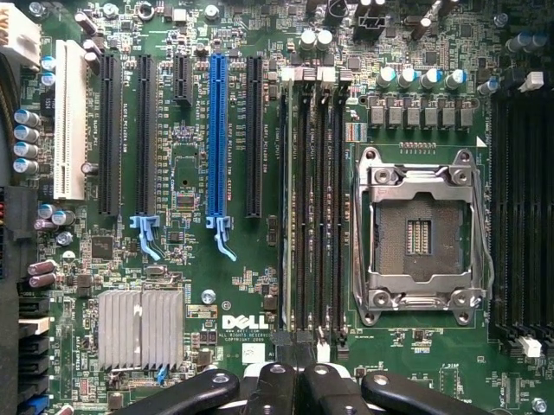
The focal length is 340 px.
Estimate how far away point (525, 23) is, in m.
0.20
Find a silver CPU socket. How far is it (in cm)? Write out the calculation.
Location: (417, 228)
Opposite edges: (421, 165), (421, 310)
Size in pixels = 310 - 165 = 145 px
Physical size ≈ 8.4 cm
Distance = focal length × physical size / size in pixels = 340 × 8.4 / 145 = 19.7 cm
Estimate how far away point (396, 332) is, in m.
0.20
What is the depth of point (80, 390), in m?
0.19
